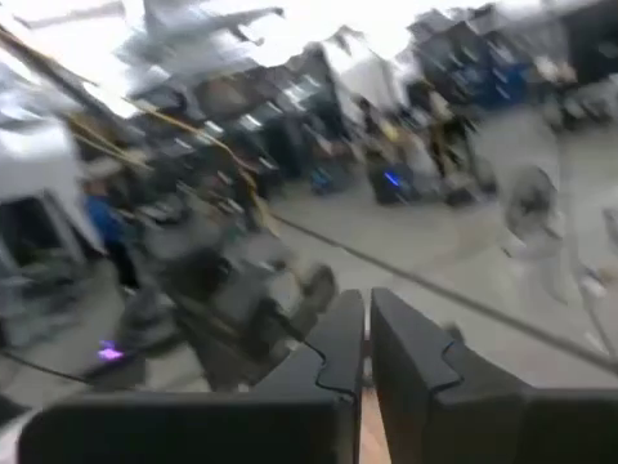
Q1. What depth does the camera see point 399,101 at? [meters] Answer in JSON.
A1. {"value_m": 5.032}

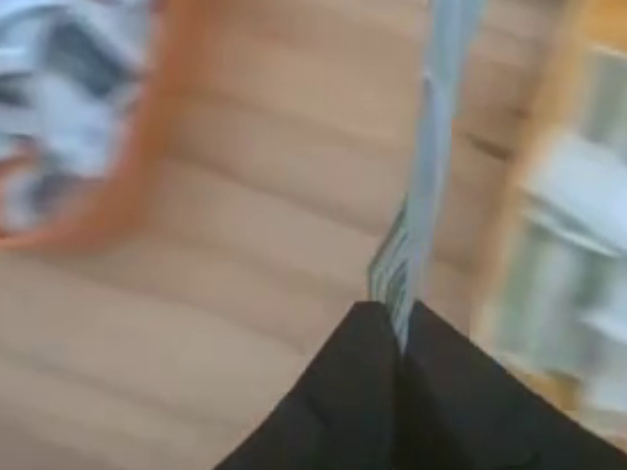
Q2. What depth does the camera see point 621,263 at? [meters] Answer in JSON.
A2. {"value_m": 0.266}

